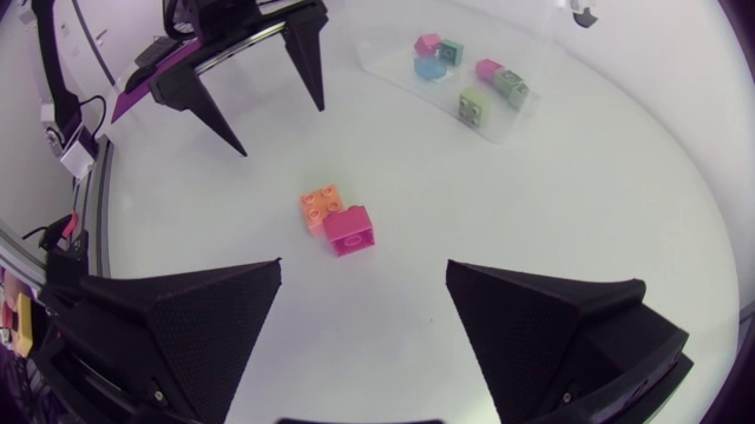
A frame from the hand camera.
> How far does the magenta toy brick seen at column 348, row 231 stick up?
3.2cm
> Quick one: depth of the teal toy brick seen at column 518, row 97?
20.5cm
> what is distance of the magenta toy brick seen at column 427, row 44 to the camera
23.6cm
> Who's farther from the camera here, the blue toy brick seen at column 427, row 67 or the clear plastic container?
The blue toy brick
